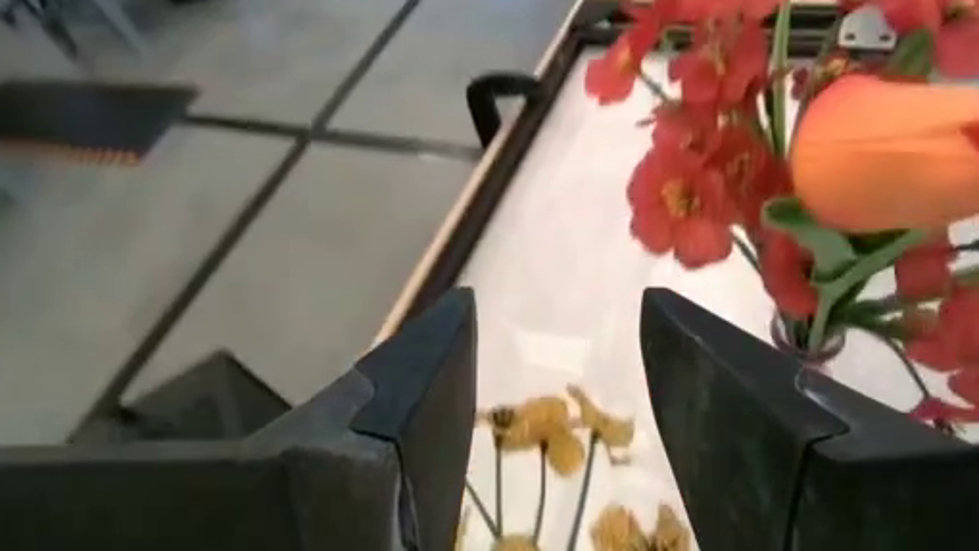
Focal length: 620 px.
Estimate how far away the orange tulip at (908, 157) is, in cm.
14.2
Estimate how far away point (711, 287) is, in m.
0.50
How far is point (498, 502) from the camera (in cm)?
43.5
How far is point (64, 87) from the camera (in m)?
2.79
